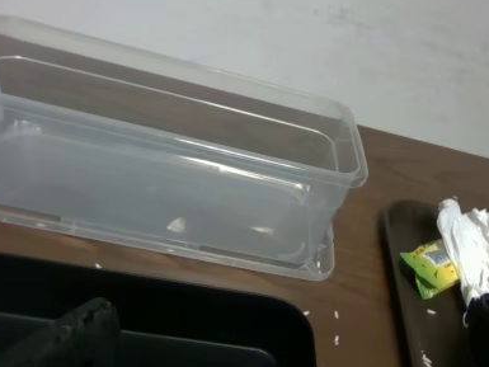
With respect to the fingers, the white tissue paper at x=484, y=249 is located on the right.
In camera coordinates, the white tissue paper has a depth of 14.1 inches.
